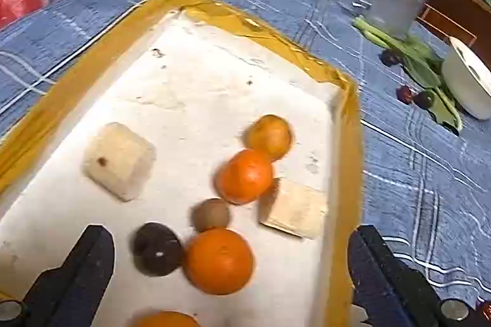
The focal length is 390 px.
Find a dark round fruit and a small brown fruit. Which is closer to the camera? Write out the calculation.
Dark round fruit: pixel (157, 248), depth ~ 18.4 cm
Small brown fruit: pixel (211, 214), depth ~ 21.2 cm
Depths: 18.4 < 21.2
Answer: dark round fruit
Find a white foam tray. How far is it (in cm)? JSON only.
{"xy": [169, 74], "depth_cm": 31.0}
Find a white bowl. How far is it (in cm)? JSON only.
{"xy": [474, 80], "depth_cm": 45.3}
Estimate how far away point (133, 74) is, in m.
0.294
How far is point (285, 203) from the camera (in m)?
0.226
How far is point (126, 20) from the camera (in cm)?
26.3
